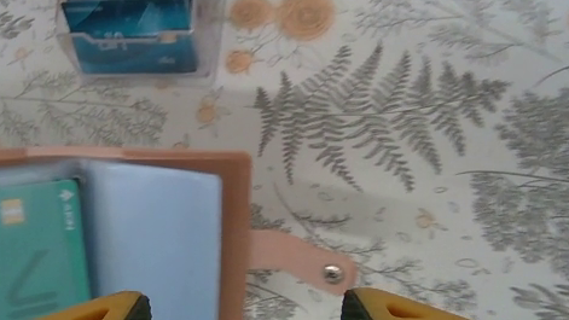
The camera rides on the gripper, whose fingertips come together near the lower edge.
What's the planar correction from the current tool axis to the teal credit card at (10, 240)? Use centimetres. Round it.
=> 10 left; 5 down
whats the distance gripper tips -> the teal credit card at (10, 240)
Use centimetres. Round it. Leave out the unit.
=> 14
